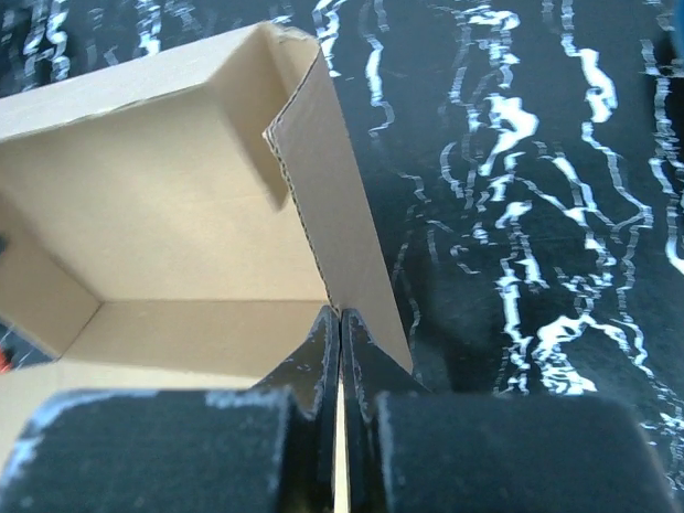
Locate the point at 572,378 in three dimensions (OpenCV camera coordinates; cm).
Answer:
(13.0, 6.9, 24.1)

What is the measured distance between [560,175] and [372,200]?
0.123 meters

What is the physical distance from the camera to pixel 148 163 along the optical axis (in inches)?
9.55

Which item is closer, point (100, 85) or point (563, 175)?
point (100, 85)

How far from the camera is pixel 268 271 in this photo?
0.931 feet

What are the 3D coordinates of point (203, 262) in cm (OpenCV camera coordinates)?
(-9.5, 0.4, 29.9)

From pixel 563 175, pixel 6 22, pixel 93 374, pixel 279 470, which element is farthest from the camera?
pixel 6 22

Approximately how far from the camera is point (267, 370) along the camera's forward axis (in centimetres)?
27.0

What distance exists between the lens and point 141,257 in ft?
1.035

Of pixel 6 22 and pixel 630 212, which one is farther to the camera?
pixel 6 22

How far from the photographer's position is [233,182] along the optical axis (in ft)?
0.782

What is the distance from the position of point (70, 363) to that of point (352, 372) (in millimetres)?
336

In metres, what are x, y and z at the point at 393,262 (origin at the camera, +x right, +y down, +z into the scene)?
(0.035, 0.004, 0.295)

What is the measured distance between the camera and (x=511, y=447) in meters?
0.031

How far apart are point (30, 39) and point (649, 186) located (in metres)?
0.662

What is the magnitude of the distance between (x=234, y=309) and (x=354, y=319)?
202 mm

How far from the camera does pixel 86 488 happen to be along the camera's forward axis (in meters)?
0.030

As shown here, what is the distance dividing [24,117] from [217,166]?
0.090 meters

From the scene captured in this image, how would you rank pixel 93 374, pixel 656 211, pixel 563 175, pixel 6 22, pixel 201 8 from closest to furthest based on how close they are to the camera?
pixel 656 211 → pixel 563 175 → pixel 93 374 → pixel 201 8 → pixel 6 22

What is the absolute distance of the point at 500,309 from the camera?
0.263 meters

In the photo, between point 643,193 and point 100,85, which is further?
point 643,193

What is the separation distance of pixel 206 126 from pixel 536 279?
0.205 m

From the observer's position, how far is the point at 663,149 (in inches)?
9.73
